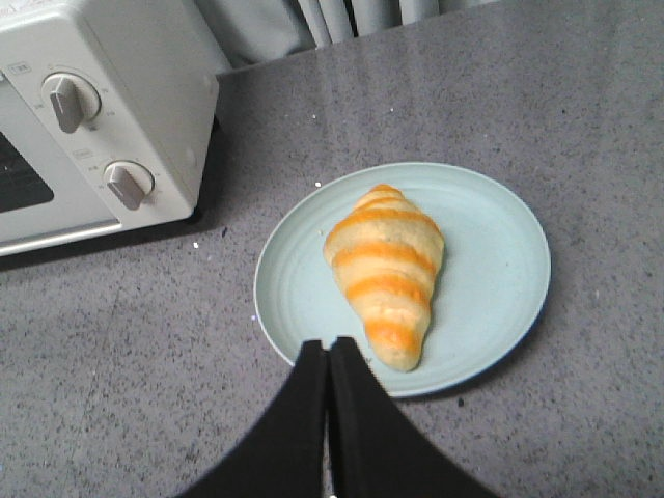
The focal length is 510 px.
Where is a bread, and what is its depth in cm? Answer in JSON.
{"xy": [384, 251], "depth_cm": 33.1}
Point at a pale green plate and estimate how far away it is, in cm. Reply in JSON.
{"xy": [492, 285], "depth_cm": 34.5}
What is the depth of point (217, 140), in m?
0.555
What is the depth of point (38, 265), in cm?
47.6
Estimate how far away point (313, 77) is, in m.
0.599
